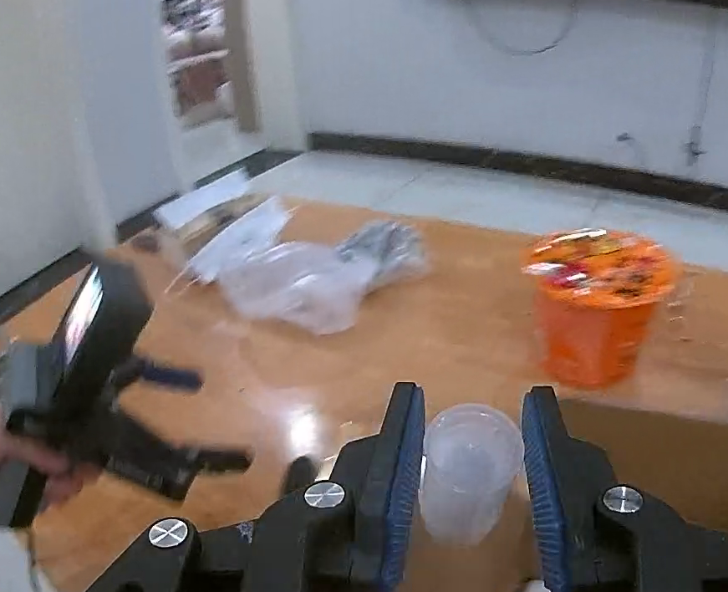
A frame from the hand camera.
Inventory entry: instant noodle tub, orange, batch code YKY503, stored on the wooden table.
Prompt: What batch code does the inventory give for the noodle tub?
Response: The batch code is YKY503.

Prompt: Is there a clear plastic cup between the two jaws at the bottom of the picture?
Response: Yes, there is.

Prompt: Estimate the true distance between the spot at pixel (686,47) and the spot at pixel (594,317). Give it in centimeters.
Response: 165 centimeters

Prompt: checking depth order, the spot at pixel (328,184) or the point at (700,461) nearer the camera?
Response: the point at (700,461)

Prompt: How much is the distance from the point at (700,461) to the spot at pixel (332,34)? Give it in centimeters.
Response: 249 centimeters

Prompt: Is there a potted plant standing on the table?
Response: No, there is no potted plant on the table.

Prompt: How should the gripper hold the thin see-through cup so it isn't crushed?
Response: Squeeze gently and keep it upright.

